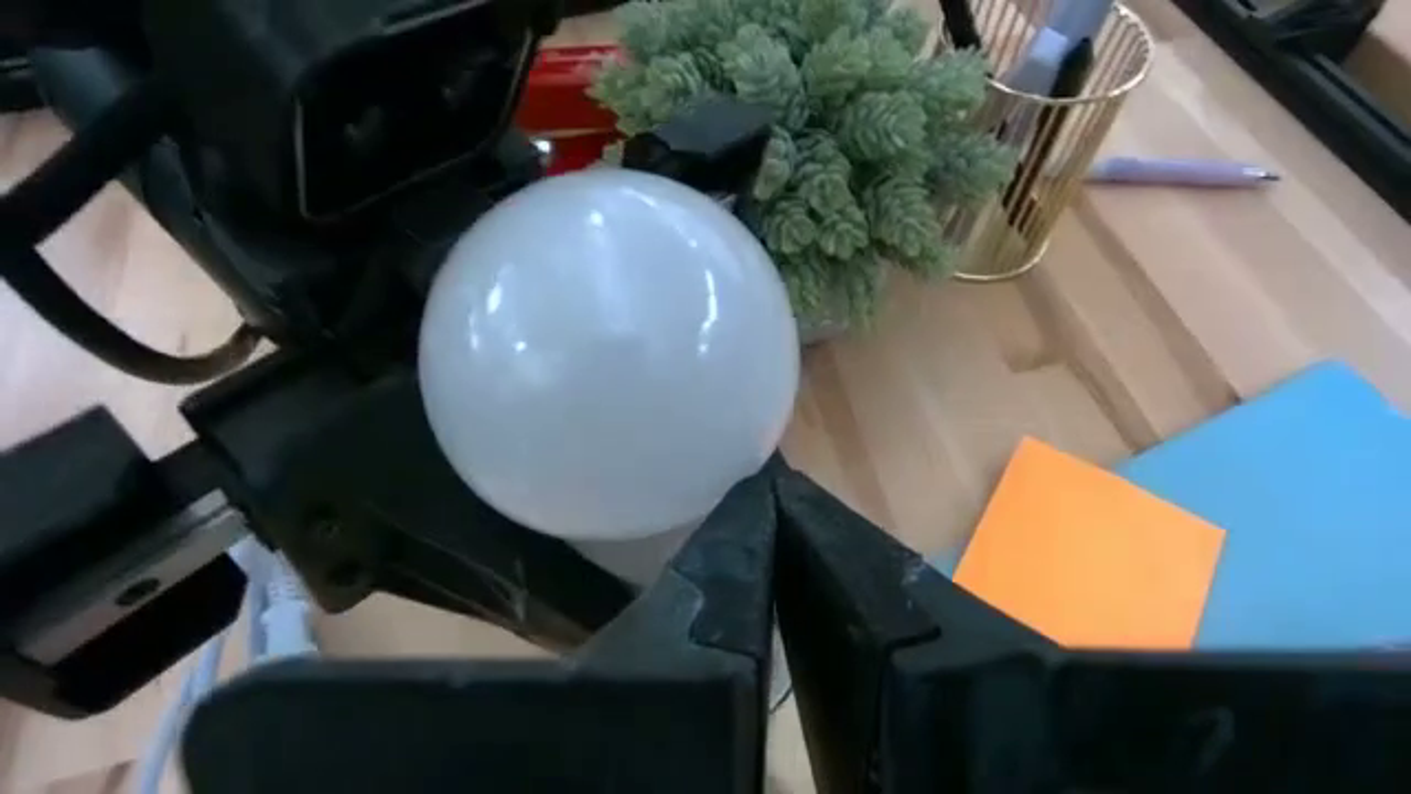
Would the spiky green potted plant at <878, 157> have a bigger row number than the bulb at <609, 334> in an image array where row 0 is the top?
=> No.
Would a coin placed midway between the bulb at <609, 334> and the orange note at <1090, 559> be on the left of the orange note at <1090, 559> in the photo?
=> Yes.
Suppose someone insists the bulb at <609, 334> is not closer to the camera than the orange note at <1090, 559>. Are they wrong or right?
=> Wrong.
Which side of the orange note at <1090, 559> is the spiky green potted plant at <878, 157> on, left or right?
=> Left.
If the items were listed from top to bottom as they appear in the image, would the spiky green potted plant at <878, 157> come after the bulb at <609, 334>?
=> No.
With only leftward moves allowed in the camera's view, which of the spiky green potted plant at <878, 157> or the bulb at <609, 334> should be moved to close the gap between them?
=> The spiky green potted plant.
